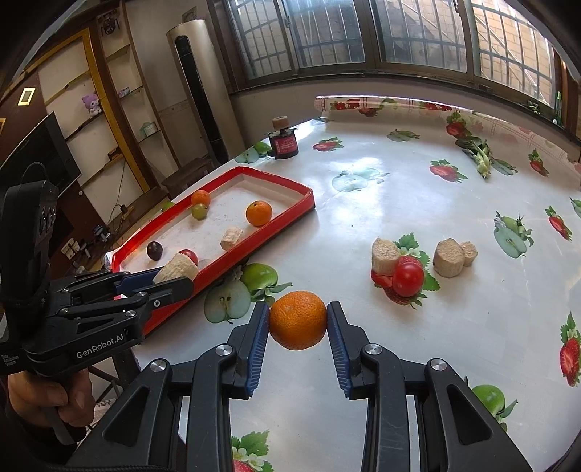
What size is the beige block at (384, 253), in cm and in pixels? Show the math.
True size ≈ 3.5 cm
Edges: (376, 273), (390, 240)
Apparent size = √((390 - 376)² + (273 - 240)²) = 36 px
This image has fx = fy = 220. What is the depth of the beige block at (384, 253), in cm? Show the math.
Depth = focal length · true size / apparent size = 220 · 3.5 / 36 = 21.4 cm
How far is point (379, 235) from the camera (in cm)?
25.4
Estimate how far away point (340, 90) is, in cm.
120.9
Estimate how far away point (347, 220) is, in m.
0.28
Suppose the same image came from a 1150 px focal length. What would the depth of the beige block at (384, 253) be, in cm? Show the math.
Depth = focal length · true size / apparent size = 1150 · 3.5 / 36 = 111.8 cm
